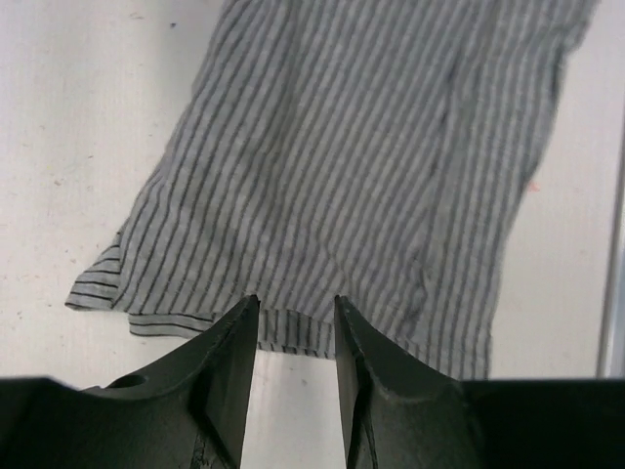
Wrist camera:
### What is the depth value of point (x=512, y=359)?
roughly 212mm

### Please give distance of point (x=495, y=64) from point (x=49, y=281).
roughly 275mm

### How far does point (x=260, y=386) lie from the point of view of this shot?
roughly 215mm

### how far away is point (x=552, y=49) from point (x=260, y=386)
roughly 245mm

### What's the spatial distance between point (x=337, y=281) and point (x=66, y=128)?
roughly 172mm

### Find the distance between point (x=66, y=128) and the camera.
roughly 208mm

